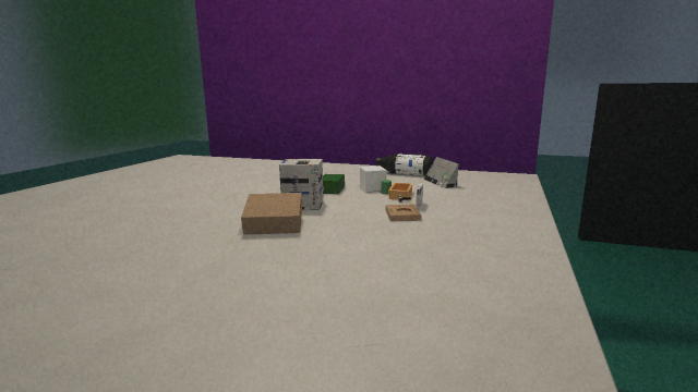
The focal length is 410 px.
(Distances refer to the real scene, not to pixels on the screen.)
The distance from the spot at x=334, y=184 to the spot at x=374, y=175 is 9.5 centimetres.
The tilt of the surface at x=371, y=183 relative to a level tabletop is 90 deg.
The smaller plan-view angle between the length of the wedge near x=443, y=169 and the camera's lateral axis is 73 deg.
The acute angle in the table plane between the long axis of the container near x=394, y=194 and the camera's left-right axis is 75 deg.
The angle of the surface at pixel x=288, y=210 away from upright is 77 deg.
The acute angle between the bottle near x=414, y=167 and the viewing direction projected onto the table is 67 deg.
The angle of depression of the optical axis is 15 deg.
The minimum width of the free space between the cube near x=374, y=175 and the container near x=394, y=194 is 1.7 centimetres.
